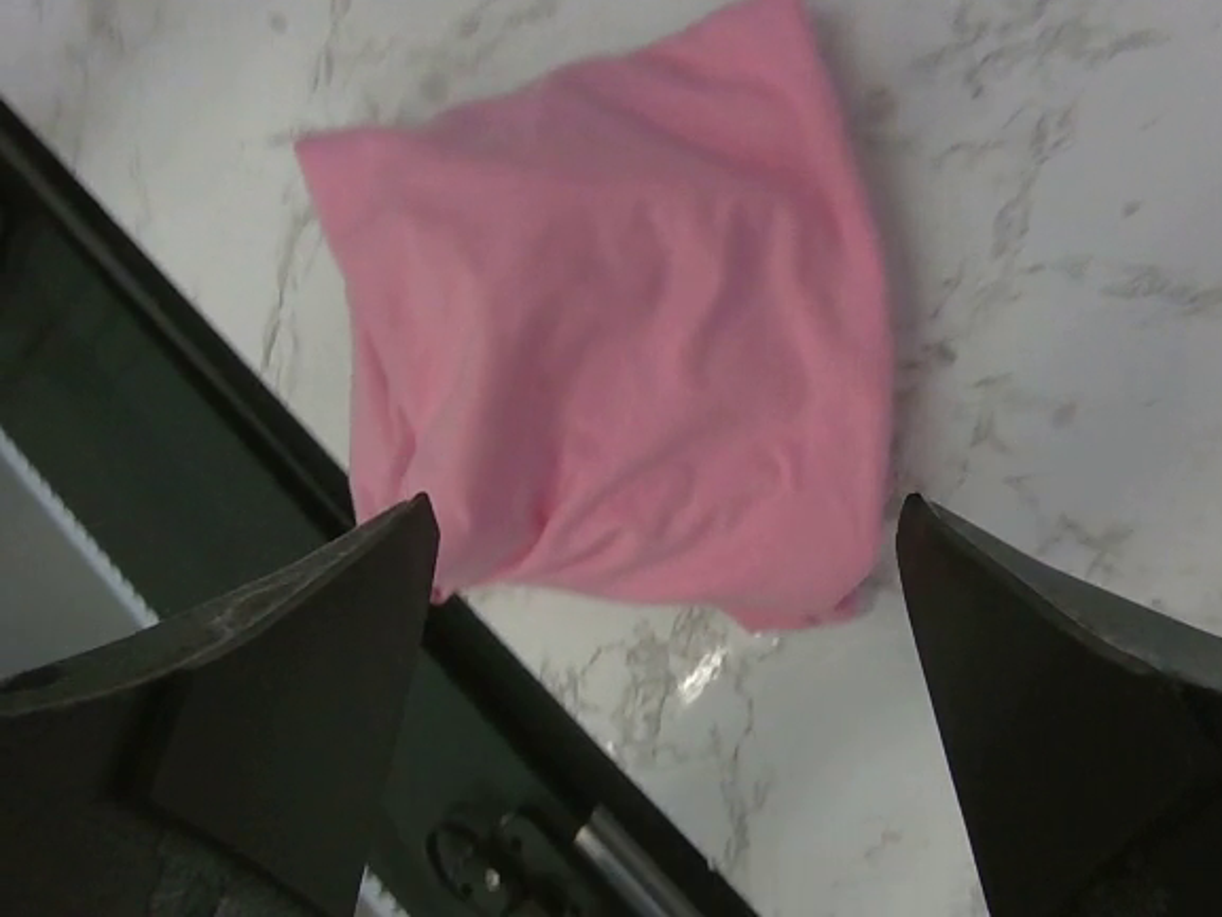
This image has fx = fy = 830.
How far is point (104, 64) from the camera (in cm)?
42.3
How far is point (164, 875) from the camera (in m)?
0.073
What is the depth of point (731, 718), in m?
0.354
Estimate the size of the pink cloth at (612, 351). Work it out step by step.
Actual size ≈ 21.2 cm
Opposite edges: (565, 68), (655, 603)
Apparent size = √((655 - 565)² + (603 - 68)²) = 543 px
